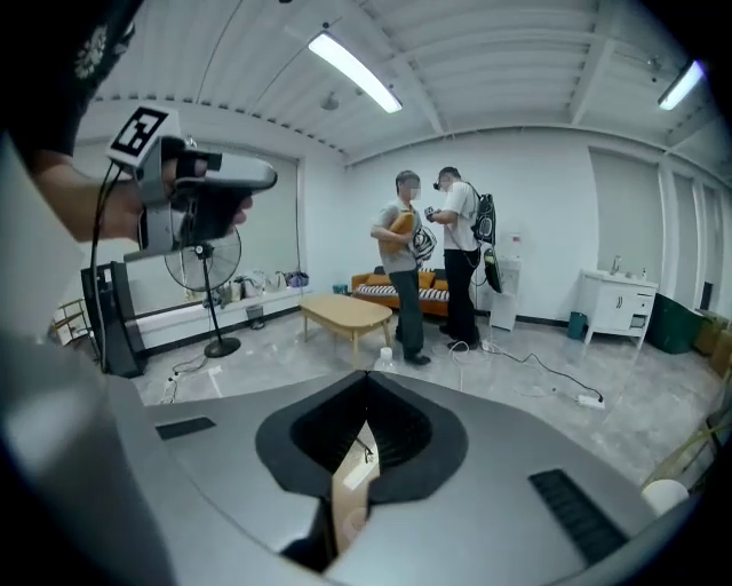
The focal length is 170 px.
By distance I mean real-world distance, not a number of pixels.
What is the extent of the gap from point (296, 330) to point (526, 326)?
10.198 ft

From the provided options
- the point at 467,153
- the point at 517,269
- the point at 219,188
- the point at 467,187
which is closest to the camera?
the point at 219,188

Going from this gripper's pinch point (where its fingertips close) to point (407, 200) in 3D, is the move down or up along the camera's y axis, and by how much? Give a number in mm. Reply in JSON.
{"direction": "up", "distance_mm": 799}

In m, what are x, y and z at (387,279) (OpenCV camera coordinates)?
(0.342, -0.162, 2.832)

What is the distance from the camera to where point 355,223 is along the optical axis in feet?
11.015

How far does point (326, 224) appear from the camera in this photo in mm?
3068

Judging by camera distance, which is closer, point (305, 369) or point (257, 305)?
point (305, 369)

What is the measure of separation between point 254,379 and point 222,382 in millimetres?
298

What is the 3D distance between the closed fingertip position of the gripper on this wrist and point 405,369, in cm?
144.4

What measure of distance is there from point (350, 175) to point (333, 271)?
6.660 ft

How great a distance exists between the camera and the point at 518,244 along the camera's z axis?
1.664 meters

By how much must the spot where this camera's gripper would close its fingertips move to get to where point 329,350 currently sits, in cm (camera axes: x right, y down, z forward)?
(-36.4, 57.2, 159.4)

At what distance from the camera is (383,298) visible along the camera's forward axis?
2562 mm

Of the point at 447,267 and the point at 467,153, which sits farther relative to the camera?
the point at 467,153

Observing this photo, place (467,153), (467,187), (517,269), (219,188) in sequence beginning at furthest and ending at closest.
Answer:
1. (467,153)
2. (517,269)
3. (467,187)
4. (219,188)

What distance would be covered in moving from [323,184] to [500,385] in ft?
12.101

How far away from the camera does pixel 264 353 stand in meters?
1.617

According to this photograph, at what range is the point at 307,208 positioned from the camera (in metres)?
2.709

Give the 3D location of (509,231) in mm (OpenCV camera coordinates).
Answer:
(1765, -714, 1731)

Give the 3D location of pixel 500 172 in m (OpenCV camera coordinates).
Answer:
(1.844, -1.616, 1.767)

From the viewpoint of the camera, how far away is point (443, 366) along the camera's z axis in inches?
53.19

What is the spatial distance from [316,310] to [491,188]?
2725 mm

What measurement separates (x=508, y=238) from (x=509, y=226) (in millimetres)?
324

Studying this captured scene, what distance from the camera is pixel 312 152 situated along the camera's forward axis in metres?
2.520

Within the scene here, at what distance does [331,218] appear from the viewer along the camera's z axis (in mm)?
3118

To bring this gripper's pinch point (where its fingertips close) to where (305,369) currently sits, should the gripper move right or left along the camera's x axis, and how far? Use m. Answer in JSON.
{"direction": "left", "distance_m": 0.526}

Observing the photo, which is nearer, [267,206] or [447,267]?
[447,267]
